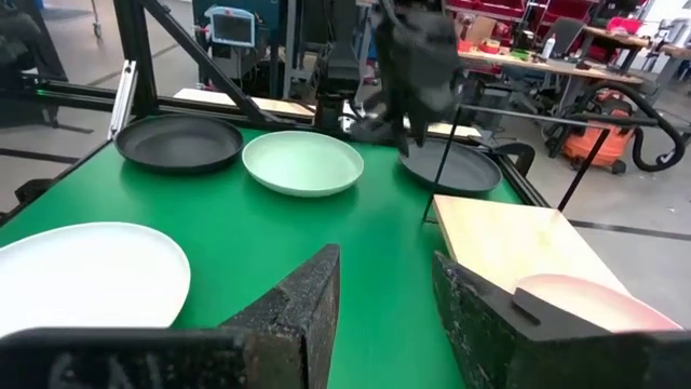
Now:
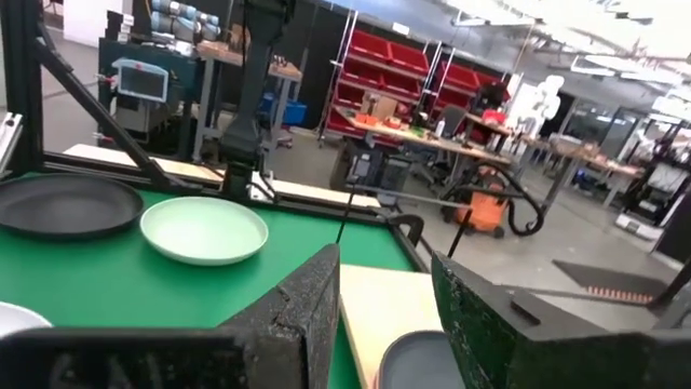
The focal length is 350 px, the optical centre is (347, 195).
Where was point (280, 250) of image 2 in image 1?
[377, 181]
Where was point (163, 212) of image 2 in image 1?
[261, 146]
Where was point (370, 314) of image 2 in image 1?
[478, 248]
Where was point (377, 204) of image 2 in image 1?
[478, 134]
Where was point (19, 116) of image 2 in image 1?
[134, 62]
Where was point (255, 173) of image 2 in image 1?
[346, 105]
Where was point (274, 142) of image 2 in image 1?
[361, 79]
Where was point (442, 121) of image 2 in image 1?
[551, 39]
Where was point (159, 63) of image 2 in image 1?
[245, 6]
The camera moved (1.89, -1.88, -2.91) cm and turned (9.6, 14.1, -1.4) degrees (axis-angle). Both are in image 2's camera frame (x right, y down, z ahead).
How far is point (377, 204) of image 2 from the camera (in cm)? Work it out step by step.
In image 1: (478, 134)
Lens distortion: small
Corrected for the turn = (478, 134) rotated by (-9.6, -14.1, 1.4) degrees = (386, 197)
Disparity in x = 386 - 377 = 9 px, too small to triangulate
Depth ≈ 89.3 cm
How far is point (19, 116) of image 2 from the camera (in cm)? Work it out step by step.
In image 1: (134, 62)
Lens distortion: small
Corrected for the turn = (134, 62) rotated by (-9.6, -14.1, 1.4) degrees = (13, 99)
Disparity in y = 99 - 116 = -17 px
Pixels from centre = 99 - 195 = -96 px
Depth = (focal length × move down - pixels from centre × move ahead) / disparity = (350 × (-1.88) - (-96) × (-2.91)) / (-17) = (-658 - 279.36) / (-17) = -937.36 / (-17) = 55.1 cm
